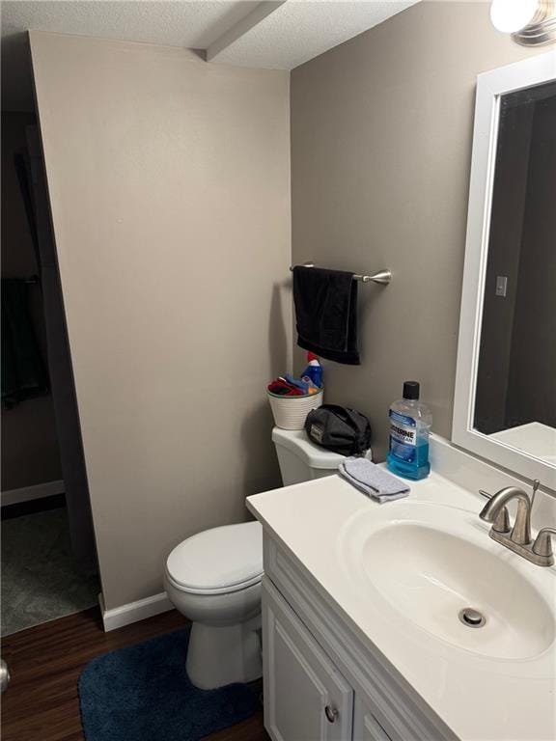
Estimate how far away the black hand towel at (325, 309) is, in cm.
175.4
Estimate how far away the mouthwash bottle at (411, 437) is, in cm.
146.7
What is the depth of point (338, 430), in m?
1.716
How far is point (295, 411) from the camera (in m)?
1.896
